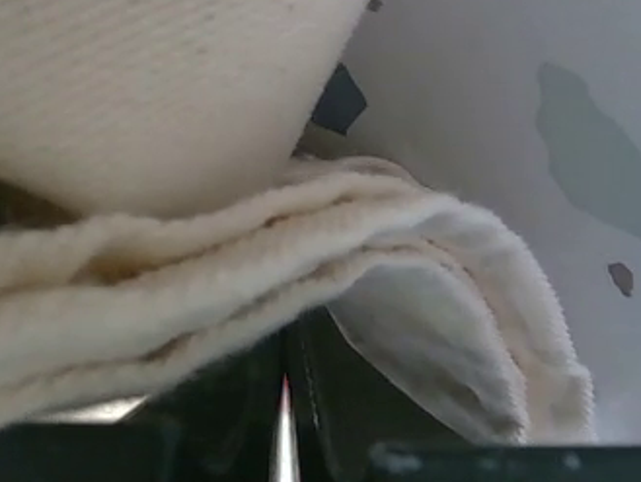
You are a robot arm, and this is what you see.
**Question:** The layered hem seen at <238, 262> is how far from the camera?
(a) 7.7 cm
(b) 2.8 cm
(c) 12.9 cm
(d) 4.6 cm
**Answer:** a

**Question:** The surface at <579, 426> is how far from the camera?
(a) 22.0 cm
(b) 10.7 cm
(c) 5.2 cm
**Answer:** b

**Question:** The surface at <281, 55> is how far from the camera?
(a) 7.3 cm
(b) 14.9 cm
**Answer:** a

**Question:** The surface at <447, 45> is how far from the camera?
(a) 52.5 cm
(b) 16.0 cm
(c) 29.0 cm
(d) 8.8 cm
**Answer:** d

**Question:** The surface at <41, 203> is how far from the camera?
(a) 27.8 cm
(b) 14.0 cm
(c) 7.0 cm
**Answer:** c

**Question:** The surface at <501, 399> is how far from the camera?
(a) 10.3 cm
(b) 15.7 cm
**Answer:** a

